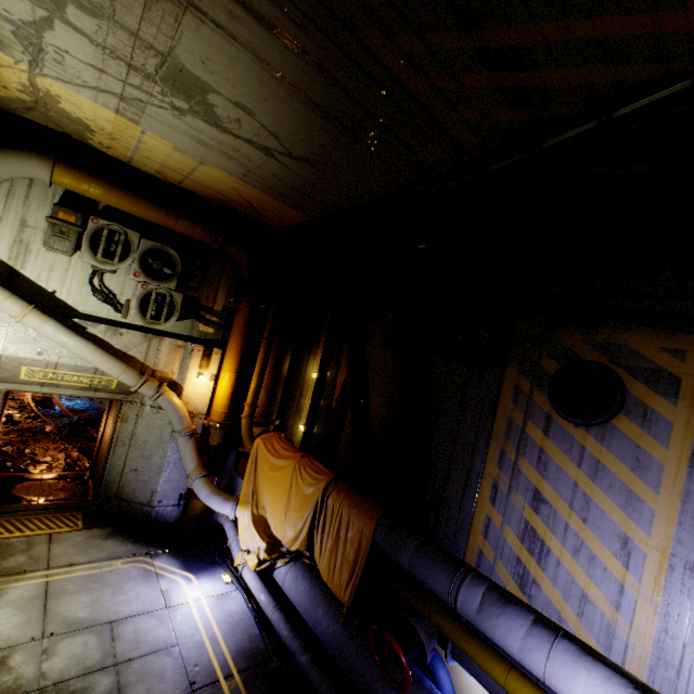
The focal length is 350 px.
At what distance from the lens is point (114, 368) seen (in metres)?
6.65

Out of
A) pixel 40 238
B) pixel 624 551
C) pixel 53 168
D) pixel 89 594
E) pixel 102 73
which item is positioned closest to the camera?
pixel 624 551

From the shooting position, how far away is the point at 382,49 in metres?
3.01

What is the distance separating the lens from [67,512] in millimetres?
7195

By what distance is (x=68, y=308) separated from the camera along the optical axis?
6.64 m

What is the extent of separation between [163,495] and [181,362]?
116 inches

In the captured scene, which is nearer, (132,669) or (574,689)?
(574,689)

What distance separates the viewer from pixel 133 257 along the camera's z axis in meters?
6.67

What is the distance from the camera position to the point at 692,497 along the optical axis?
3527 millimetres

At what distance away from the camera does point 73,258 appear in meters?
6.59

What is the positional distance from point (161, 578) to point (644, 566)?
278 inches

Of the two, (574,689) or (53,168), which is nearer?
(574,689)

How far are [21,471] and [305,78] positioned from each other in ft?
33.9

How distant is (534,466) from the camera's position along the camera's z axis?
467 cm

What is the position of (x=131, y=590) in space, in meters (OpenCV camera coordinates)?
(-3.52, 3.98, 5.67)

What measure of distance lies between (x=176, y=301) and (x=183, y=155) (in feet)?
9.18

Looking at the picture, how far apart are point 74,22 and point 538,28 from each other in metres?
4.39

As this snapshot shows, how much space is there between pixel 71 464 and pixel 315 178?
9.53 m

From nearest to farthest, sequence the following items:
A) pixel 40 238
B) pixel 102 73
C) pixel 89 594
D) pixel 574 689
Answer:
1. pixel 574 689
2. pixel 102 73
3. pixel 89 594
4. pixel 40 238

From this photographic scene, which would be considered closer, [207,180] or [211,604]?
[211,604]

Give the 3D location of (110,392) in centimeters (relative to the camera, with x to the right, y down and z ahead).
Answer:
(-504, 96, 738)

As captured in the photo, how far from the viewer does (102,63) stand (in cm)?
403

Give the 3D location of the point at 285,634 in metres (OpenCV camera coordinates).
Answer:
(-0.92, 4.33, 5.21)
